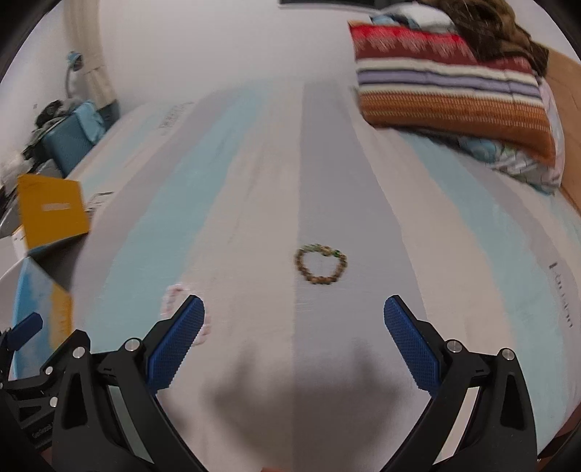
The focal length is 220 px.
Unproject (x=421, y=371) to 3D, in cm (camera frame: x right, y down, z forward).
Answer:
(4.8, 5.2, 6.4)

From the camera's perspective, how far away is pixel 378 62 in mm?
481

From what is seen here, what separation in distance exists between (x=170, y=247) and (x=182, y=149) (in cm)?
36.8

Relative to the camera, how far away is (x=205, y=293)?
0.242m

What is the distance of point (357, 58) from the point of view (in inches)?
20.58

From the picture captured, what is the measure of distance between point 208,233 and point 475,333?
386mm

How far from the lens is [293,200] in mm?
356

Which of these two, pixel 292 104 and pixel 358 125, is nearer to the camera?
pixel 358 125

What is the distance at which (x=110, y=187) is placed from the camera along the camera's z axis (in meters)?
0.444

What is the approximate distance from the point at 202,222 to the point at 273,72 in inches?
34.33

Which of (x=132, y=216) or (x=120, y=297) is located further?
(x=132, y=216)

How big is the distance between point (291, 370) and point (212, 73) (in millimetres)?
1151

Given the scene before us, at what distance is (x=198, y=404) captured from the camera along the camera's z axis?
0.515 feet

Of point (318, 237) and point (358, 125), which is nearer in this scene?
point (318, 237)

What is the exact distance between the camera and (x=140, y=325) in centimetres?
20.8

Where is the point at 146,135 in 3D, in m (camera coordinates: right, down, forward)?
(-0.570, -0.383, 0.647)

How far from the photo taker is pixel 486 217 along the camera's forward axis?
31.5 cm

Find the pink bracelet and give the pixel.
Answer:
(174,296)
